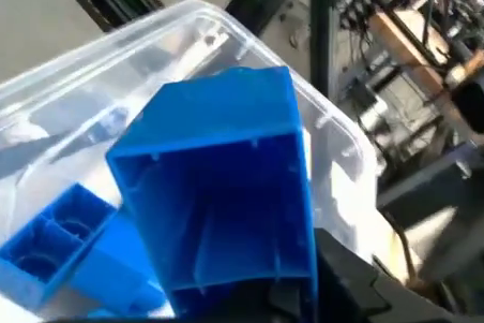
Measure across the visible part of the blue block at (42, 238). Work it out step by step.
Actual size ≈ 3.5 cm
Edge pixels: (24, 225), (76, 263)
Size in the image = √((76 - 24)² + (263 - 225)²) = 64 px
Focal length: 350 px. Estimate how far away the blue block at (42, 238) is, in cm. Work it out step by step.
Distance = focal length × actual size / size in the image = 350 × 3.5 / 64 = 19.1 cm
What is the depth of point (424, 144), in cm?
206.1
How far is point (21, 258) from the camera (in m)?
0.192
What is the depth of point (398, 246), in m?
0.508
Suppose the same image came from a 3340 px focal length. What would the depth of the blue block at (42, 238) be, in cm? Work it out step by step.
Distance = focal length × actual size / size in the image = 3340 × 3.5 / 64 = 182.7 cm
